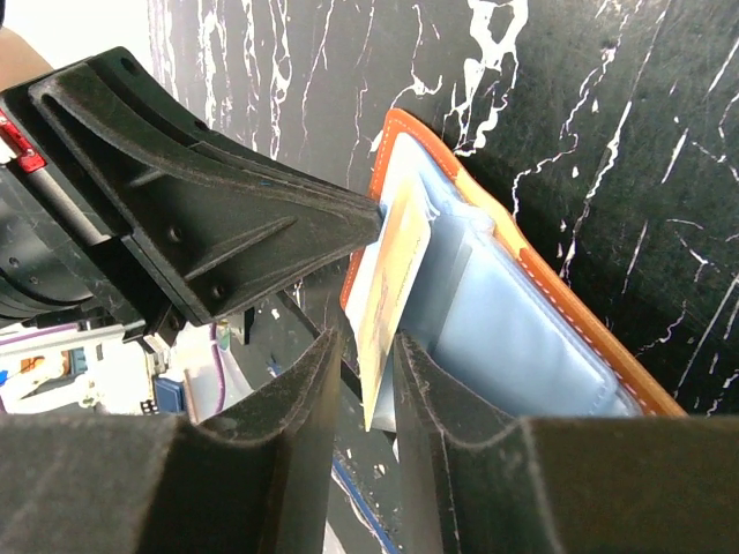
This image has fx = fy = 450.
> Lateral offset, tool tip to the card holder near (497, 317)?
right 3.5 centimetres
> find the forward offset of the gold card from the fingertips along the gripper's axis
2.2 centimetres
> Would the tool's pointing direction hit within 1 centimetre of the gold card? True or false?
false
